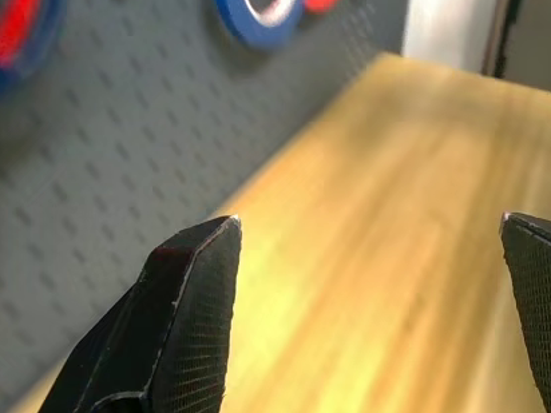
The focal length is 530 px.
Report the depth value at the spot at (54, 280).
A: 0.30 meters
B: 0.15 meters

A: 0.30 meters

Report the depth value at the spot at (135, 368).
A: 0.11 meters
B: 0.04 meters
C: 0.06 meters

C: 0.06 meters

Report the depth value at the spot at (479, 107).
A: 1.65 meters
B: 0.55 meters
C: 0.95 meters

B: 0.55 meters

